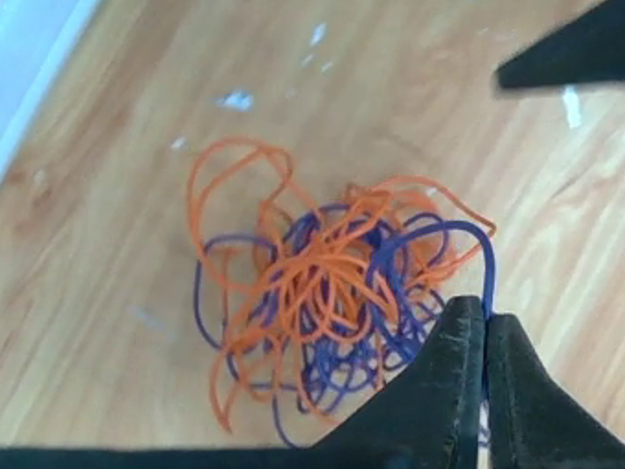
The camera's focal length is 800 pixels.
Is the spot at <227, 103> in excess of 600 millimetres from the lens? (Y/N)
N

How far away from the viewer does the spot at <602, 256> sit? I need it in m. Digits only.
0.340

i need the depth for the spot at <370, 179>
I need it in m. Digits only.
0.333

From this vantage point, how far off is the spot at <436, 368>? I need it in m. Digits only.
0.108

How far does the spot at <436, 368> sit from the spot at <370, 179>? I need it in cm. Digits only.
22.9

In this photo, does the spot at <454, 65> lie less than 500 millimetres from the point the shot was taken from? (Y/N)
Y

